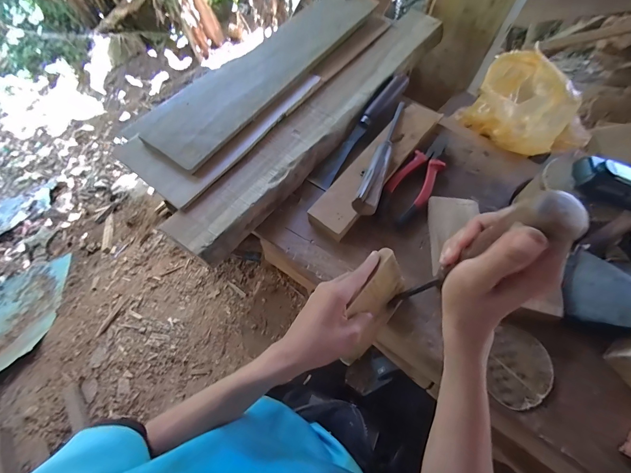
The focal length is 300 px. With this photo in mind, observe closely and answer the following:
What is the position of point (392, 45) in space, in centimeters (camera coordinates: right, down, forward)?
(14.4, -35.6, 56.3)

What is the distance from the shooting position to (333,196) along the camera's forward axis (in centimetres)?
43.0

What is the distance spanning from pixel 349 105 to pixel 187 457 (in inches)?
19.43

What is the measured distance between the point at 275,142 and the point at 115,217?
6.884 feet

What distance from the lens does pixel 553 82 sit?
375 millimetres

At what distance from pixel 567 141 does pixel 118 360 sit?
1440mm

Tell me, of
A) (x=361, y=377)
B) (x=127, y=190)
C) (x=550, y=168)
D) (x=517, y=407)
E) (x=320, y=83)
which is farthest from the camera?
(x=127, y=190)

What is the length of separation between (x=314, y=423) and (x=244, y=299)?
0.830m

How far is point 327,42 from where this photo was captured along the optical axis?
1.804 ft

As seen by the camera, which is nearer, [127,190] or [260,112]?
[260,112]

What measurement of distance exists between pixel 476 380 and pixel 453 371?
1.9cm

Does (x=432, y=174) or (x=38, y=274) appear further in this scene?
(x=38, y=274)

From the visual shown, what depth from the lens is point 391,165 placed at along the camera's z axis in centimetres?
45.6

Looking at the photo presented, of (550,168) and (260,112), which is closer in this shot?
(550,168)

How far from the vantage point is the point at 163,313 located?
1.204 meters

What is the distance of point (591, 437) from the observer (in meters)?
0.320

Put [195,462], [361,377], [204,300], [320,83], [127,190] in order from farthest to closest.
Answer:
[127,190], [204,300], [361,377], [320,83], [195,462]

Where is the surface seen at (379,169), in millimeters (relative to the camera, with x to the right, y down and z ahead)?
(90, -95, 424)

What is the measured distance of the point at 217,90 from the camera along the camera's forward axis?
1.587 feet

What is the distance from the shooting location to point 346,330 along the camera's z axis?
0.902 feet

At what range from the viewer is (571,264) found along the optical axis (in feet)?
1.196

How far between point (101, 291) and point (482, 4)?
5.386 feet

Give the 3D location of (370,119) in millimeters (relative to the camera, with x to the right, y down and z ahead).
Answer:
(93, -196, 506)
